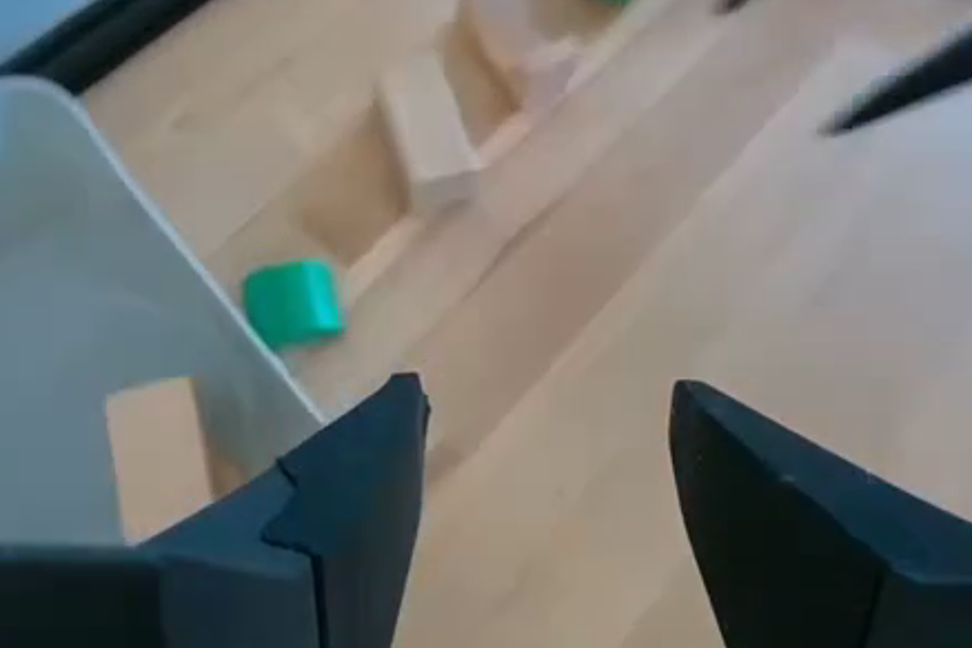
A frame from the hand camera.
From the camera's view, the wood block at (438, 156) is located, with respect to the hand, on the left.
For the green block at (294, 311) versus the wood block at (438, 156) in the camera frame, the vertical direction is down.
direction to move the white bin at (18, 298) to reach the green block at (294, 311), left or right: right
The vertical direction in the picture that takes the white bin at (18, 298) to the wood block at (438, 156) is up.
